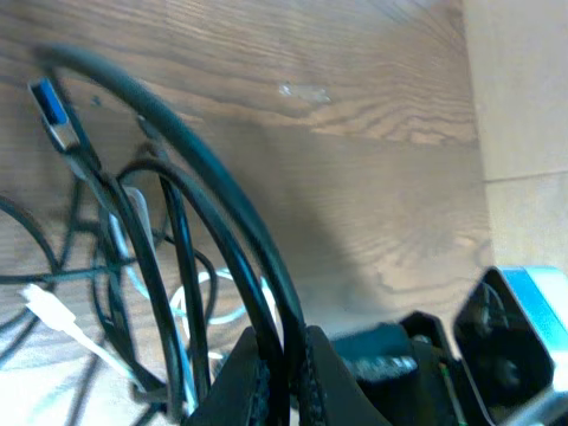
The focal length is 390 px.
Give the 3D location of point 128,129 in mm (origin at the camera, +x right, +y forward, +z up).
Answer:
(-123, 302, 66)

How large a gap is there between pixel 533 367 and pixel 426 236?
20.38 inches

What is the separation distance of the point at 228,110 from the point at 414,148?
13.69 inches

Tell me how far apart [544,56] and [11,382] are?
2.870ft

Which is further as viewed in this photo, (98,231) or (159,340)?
(159,340)

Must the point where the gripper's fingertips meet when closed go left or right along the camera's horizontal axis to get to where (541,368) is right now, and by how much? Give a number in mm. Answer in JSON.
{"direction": "right", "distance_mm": 75}

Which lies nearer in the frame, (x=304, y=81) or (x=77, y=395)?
(x=77, y=395)

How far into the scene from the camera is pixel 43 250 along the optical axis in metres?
0.26

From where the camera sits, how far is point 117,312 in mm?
283

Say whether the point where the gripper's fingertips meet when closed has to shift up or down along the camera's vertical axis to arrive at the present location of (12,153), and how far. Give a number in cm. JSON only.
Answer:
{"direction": "up", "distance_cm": 7.3}

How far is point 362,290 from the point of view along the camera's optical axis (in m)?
0.48

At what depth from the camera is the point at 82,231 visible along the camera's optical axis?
27.3cm

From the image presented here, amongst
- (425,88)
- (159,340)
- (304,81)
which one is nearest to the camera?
(159,340)

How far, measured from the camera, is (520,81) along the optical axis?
718 mm

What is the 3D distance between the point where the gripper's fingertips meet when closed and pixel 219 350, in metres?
0.27

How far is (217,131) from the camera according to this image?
14.09 inches

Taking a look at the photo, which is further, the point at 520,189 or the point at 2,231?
the point at 520,189

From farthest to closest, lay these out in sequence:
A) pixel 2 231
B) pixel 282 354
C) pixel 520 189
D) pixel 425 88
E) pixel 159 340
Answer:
pixel 520 189 > pixel 425 88 > pixel 159 340 > pixel 2 231 > pixel 282 354

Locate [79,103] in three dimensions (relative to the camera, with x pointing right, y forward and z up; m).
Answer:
(-0.150, 0.279, 0.080)

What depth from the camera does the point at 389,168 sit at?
21.67 inches

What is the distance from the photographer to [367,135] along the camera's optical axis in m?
0.52

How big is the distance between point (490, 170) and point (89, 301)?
0.76m

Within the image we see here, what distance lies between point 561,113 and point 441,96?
213 millimetres

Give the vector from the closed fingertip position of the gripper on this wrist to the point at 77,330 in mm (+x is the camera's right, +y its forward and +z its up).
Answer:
(-143, 171, -48)

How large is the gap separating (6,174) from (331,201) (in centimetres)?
31.8

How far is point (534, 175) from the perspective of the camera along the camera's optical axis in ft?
2.35

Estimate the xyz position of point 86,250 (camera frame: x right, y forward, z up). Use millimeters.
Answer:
(-142, 274, -27)
